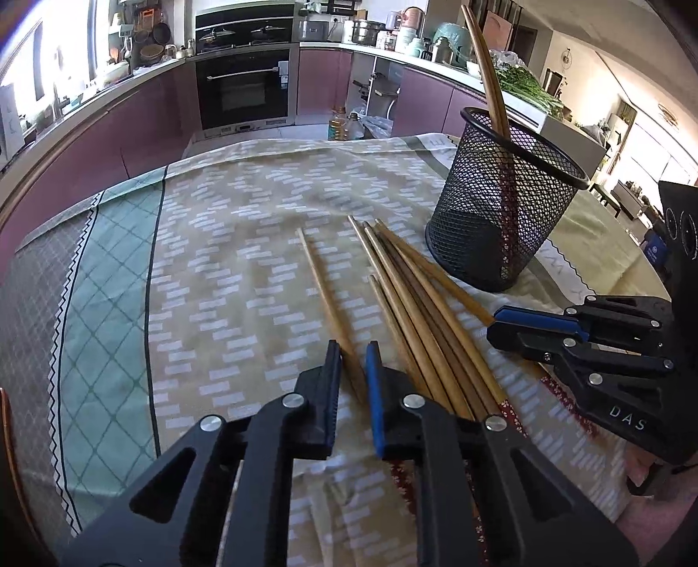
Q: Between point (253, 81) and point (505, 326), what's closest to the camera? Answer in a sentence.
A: Of point (505, 326) and point (253, 81), the one nearer the lens is point (505, 326).
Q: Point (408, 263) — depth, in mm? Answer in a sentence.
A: The estimated depth of point (408, 263) from the camera is 169 millimetres.
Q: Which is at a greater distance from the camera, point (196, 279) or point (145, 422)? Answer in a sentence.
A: Comparing how far point (196, 279) and point (145, 422) are from the camera, the farther is point (196, 279).
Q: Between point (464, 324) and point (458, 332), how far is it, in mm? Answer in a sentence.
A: Point (464, 324) lies at a distance from point (458, 332) of about 13 millimetres.
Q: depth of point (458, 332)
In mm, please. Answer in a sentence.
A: Looking through the camera, point (458, 332) is about 139 millimetres away.
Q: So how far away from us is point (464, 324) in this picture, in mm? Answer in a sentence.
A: The distance between the camera and point (464, 324) comes out to 148 millimetres.
